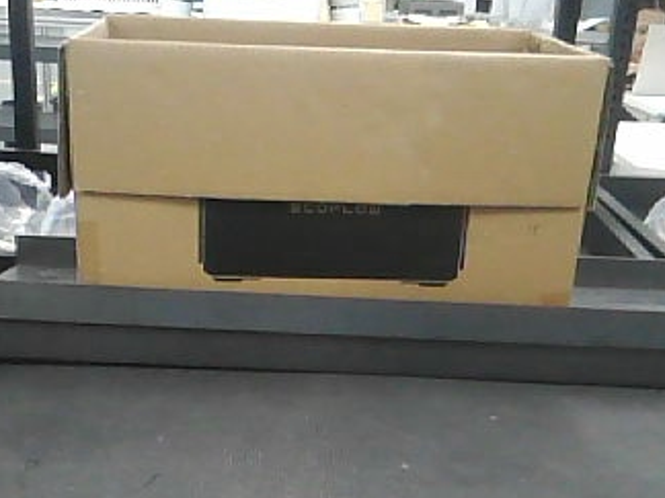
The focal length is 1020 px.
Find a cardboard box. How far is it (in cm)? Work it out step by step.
Location: (432, 148)
Edges: (67, 148), (592, 169)
Size in pixels = sqrt((592 - 67)**2 + (169 - 148)**2) = 525 px
True size ~ 45.8 cm
Distance = focal length * true size / size in pixels = 1020 * 45.8 / 525 = 89.0 cm
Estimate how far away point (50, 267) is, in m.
1.14
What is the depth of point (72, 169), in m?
0.89
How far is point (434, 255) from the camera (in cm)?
93.7
